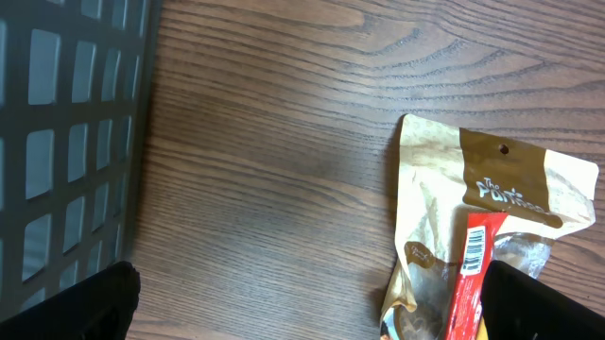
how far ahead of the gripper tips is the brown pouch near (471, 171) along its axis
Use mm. 119
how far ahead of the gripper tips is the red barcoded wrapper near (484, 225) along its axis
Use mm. 93
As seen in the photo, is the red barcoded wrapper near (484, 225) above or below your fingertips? above
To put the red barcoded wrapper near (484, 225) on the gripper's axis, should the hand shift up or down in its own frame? down
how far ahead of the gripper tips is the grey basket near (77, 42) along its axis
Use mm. 80
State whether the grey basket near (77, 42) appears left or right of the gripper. left
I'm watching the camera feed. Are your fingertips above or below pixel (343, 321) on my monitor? above
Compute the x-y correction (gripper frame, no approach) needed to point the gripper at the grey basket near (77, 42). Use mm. left by 104 and up by 64
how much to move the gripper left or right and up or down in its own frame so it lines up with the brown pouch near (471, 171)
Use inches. right by 4.6 and down by 0.8
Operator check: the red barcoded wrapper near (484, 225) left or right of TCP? right
